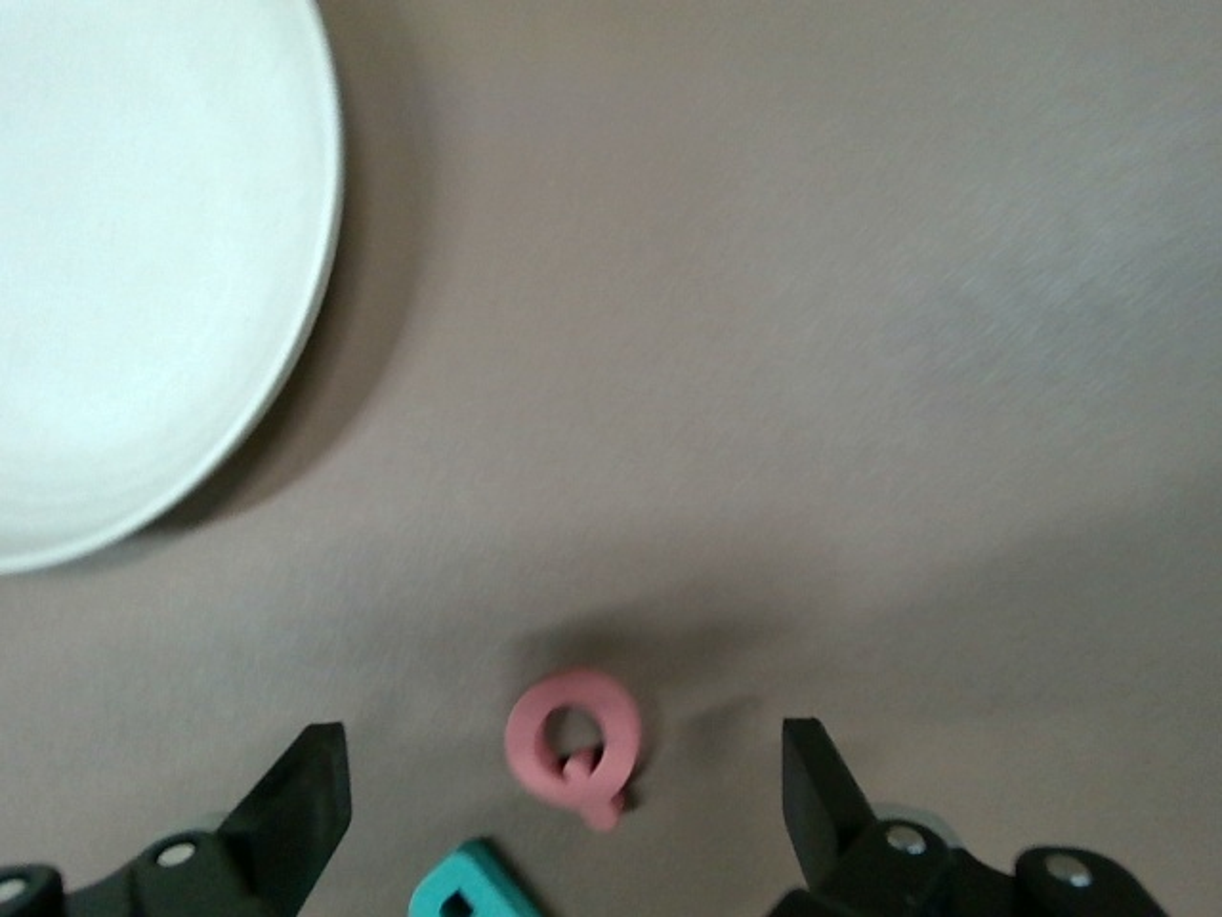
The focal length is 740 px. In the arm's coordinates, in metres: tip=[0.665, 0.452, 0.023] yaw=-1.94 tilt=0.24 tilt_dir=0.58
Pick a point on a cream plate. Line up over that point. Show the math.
Cream plate: at (172, 163)
Going straight down, the gripper lands at: (585, 704)
Error right in the picture ≈ -0.118 m
Error up in the picture ≈ 0.146 m
Picture right, in the arm's axes = (cos(yaw), sin(yaw)) = (cos(-1.94), sin(-1.94)) = (-0.361, -0.933)
Picture up, in the arm's axes = (-sin(yaw), cos(yaw)) = (0.933, -0.361)
Move = error right * picture right + error up * picture up = -0.118 * (-0.361, -0.933) + 0.146 * (0.933, -0.361) = (0.179, 0.057) m
Goal = tip + move = (0.665, 0.452) + (0.179, 0.057) = (0.844, 0.509) m
Distance to move = sqrt(0.179^2 + 0.057^2) = 0.188 m
Lined up before moving (within 0.02 m)? 0.188 >= 0.02, so no
